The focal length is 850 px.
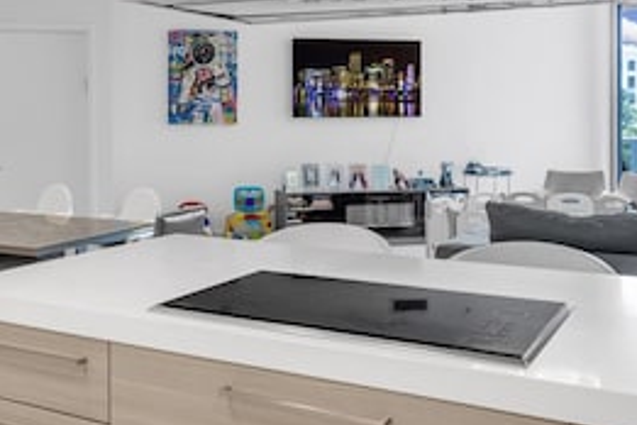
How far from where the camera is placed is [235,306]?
1.60m

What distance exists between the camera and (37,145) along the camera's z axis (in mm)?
6623

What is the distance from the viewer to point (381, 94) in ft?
27.7

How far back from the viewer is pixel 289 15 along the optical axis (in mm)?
2240

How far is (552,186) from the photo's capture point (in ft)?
26.0

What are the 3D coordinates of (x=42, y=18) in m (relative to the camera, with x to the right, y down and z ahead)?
(-2.22, -1.56, 6.52)

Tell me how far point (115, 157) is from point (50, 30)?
125 cm

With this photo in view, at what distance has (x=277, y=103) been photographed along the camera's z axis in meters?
8.09

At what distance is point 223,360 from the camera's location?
57.7 inches

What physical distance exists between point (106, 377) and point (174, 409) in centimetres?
15

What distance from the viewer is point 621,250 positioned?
4.08 meters

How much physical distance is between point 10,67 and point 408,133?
3972 mm

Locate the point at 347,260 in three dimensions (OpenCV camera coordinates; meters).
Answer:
(0.07, 0.12, 2.23)

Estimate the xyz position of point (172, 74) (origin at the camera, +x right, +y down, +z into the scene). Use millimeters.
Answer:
(-1333, -1248, 7528)

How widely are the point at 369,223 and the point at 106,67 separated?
9.70 ft

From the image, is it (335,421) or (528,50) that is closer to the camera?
(335,421)

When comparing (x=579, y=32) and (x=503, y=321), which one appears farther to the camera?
(x=579, y=32)

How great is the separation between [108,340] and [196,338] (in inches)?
7.6

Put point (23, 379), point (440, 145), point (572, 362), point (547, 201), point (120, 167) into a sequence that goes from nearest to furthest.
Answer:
point (572, 362) → point (23, 379) → point (547, 201) → point (120, 167) → point (440, 145)

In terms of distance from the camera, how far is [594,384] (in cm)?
124

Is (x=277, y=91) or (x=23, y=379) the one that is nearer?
(x=23, y=379)

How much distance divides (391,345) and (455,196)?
6926mm

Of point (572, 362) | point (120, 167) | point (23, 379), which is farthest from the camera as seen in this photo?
point (120, 167)
